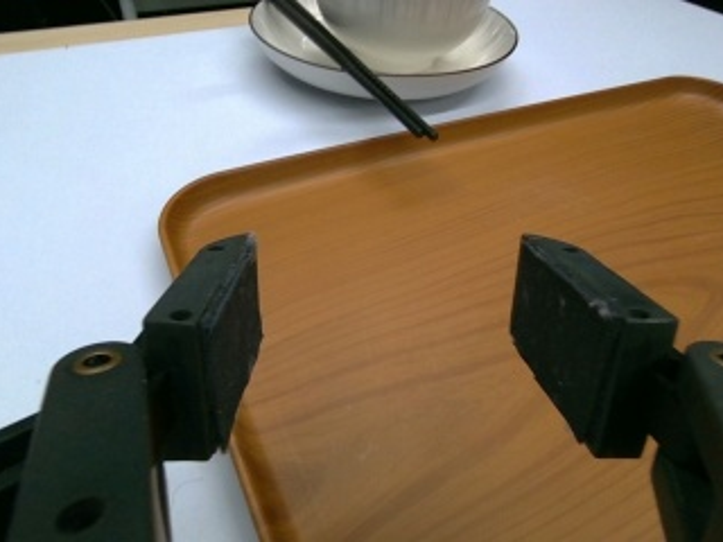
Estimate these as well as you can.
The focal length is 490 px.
### Please determine how far apart pixel (346,506) and pixel (340,306) are. [centimetres] Use a full sentence.
The real-world distance between pixel (346,506) and pixel (340,306) is approximately 7.1 cm.

### At what distance from the camera does pixel (489,473) appear, in centimetres? Use a full sentence.
Pixel (489,473) has a depth from the camera of 14.4 cm.

### From this vantage point, how far off is pixel (719,369), in centimetres? Use a full sentence.
From the viewpoint of this photo, pixel (719,369) is 6.8 cm away.

### In the actual world, pixel (719,369) is how far from pixel (12,500), in centimetres? Use a full sentence.
Pixel (719,369) and pixel (12,500) are 9.6 cm apart.

### In this picture, how far from the camera is pixel (12,500), in centimetres? Use a full sentence.
The distance from the camera to pixel (12,500) is 6.2 cm.

